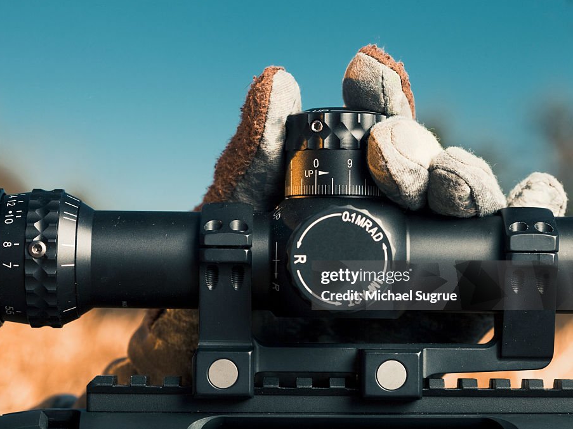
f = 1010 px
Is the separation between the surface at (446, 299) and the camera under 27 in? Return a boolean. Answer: True
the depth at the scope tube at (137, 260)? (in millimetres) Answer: 308 mm
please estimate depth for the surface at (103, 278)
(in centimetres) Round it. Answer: 31 cm
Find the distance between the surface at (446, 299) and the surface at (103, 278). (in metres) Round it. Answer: 0.10 m
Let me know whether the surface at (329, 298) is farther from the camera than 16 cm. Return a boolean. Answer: True
